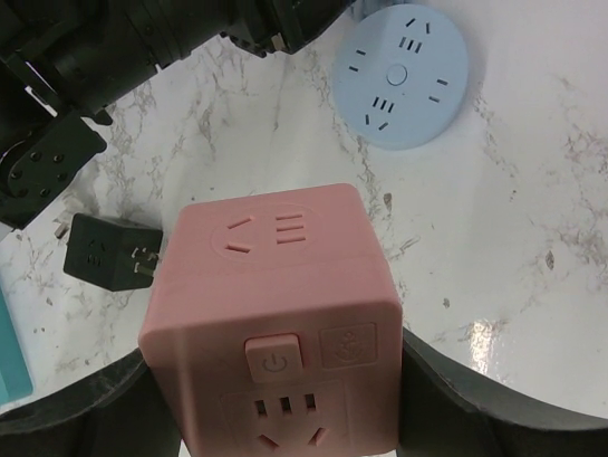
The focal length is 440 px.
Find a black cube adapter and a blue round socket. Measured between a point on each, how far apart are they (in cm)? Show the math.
Black cube adapter: at (112, 254), depth ≈ 38.3 cm
Blue round socket: at (399, 75), depth ≈ 32.5 cm
Difference in the image plane ≈ 27.3 cm
Depth difference = 38.3 − 32.5 = 5.8 cm
Total distance = √(difference in the image plane² + depth difference²) = √(27.3² + 5.8²) = 27.9 cm
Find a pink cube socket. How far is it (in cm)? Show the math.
Position in the image: (270, 338)
Edge pixels: (141, 347), (401, 313)
Size in pixels = √((401 − 141)² + (347 − 313)²) = 262 px
Actual size ≈ 6.0 cm
Distance = focal length × actual size / size in pixels = 440 × 6.0 / 262 = 10.1 cm
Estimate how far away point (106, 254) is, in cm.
38.5
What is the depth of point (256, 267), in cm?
11.0
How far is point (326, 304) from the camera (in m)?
0.096
